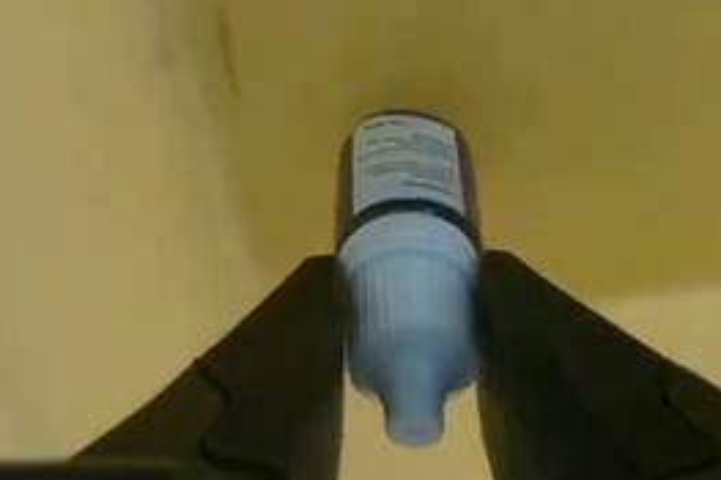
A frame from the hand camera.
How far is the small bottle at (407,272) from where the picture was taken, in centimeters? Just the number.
10
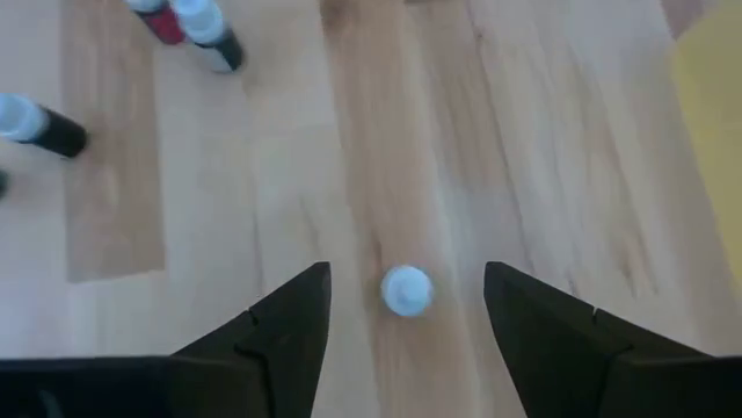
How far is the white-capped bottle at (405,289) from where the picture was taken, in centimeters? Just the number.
13
